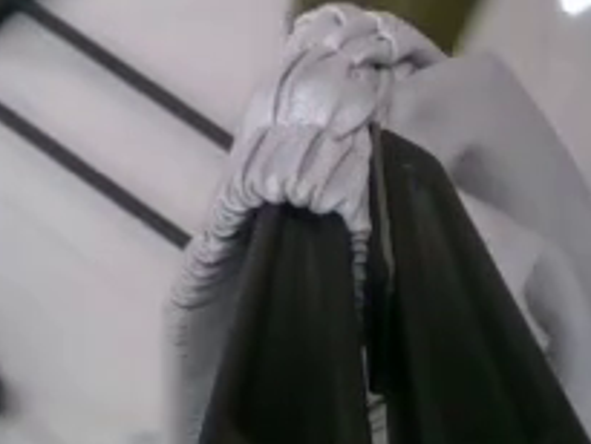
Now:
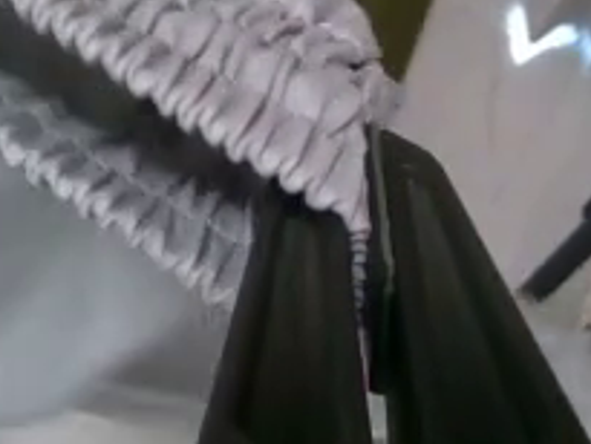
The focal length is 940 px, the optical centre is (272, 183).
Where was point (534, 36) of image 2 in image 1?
out of view
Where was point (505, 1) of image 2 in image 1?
out of view
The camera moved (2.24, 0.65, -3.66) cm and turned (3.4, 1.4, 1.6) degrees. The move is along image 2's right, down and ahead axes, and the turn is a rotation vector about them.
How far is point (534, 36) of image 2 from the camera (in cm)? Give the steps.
Same point in image 1: out of view, so can't triangulate
Depth: about 145.6 cm
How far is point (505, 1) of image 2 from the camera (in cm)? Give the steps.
Same point in image 1: out of view, so can't triangulate
Depth: about 151.5 cm
